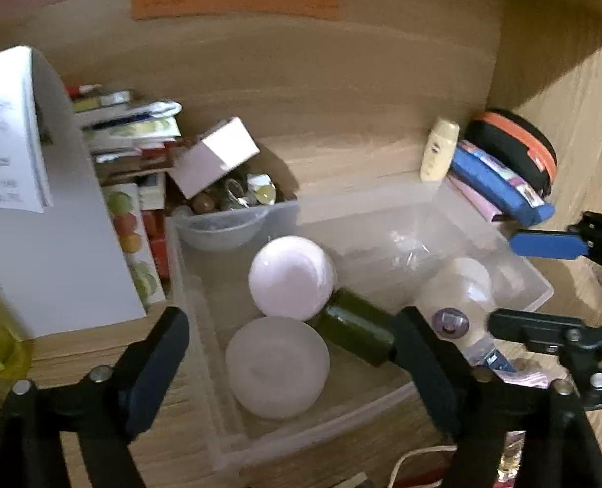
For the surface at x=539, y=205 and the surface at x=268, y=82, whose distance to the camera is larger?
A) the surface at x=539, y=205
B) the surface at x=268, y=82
A

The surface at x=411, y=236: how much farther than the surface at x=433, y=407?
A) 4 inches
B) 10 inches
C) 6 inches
B

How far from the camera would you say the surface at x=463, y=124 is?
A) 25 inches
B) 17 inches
B

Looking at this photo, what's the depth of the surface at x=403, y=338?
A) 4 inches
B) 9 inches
A

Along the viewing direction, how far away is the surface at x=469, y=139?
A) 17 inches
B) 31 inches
A

